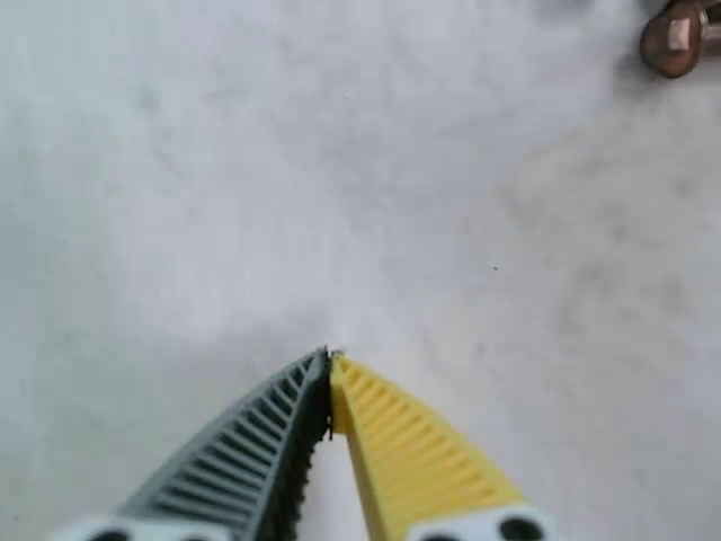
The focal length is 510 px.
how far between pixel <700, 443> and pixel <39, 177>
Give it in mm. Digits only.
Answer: 212
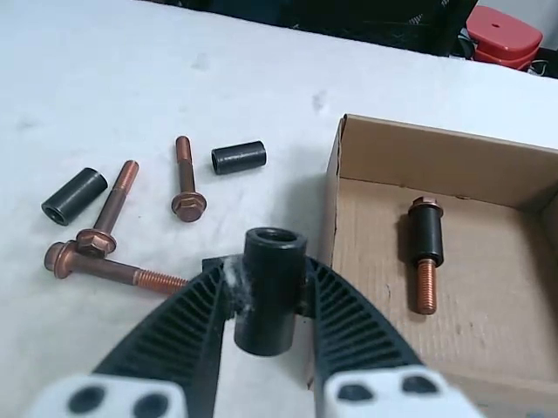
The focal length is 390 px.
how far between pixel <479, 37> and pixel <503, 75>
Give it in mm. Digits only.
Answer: 942
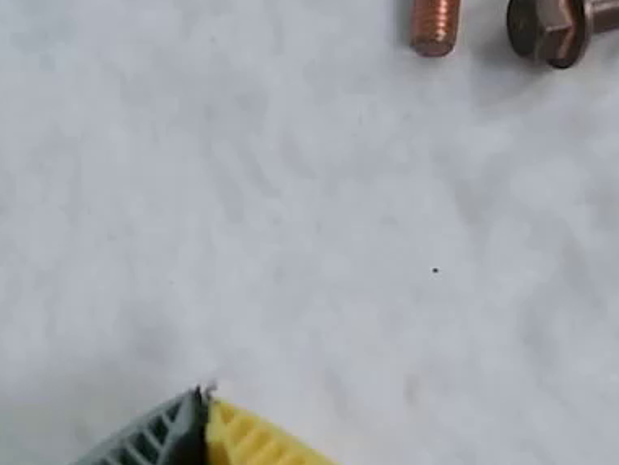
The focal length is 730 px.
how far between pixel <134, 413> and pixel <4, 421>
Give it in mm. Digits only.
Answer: 27
